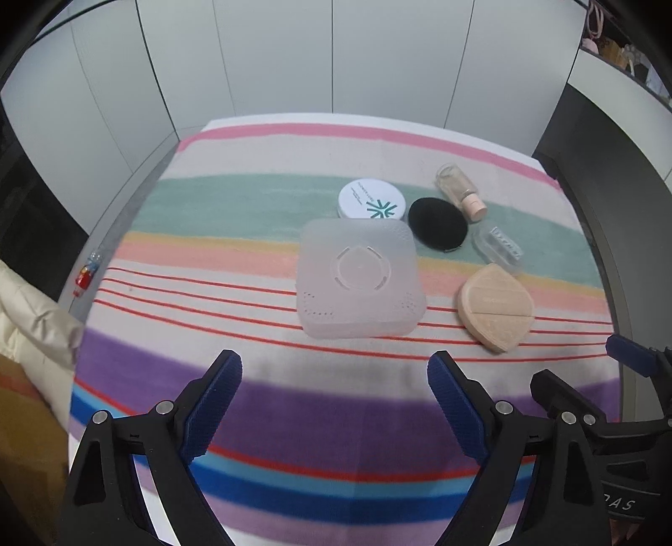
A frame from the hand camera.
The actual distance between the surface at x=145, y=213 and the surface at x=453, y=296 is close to 31.4 centimeters.
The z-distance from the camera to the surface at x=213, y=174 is 24.5 centimeters.
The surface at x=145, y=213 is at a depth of 22.1 centimeters.
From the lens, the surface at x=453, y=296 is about 18.0 centimeters away.
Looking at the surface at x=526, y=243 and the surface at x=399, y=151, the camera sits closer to the surface at x=526, y=243.
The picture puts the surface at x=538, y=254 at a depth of 20.0 centimeters.
